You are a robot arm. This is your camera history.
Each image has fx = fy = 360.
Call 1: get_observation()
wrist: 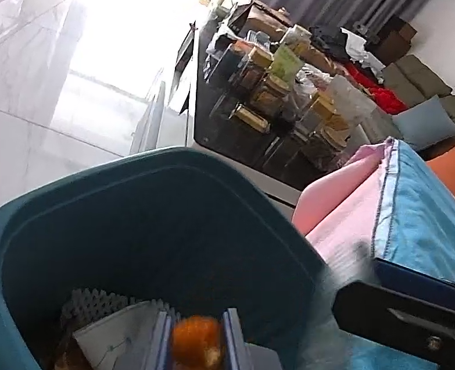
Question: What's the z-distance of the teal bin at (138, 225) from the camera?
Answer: 9.3 in

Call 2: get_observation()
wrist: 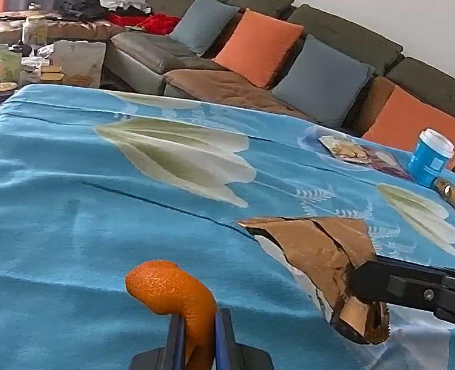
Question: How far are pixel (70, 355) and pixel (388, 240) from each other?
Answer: 11.2 in

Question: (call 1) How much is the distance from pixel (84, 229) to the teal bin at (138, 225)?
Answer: 1.9 in

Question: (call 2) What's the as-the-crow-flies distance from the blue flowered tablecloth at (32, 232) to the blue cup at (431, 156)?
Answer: 19.5 in

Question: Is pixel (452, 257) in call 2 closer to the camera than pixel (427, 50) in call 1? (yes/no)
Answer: Yes

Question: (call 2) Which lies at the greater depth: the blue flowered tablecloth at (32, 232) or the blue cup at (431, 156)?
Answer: The blue cup

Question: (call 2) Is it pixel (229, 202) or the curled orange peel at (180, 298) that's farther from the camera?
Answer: Pixel (229, 202)

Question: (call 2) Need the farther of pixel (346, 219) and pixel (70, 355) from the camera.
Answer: Pixel (346, 219)

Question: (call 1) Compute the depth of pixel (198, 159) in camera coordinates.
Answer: 9.4 in

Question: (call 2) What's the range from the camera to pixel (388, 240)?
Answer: 12.3 in

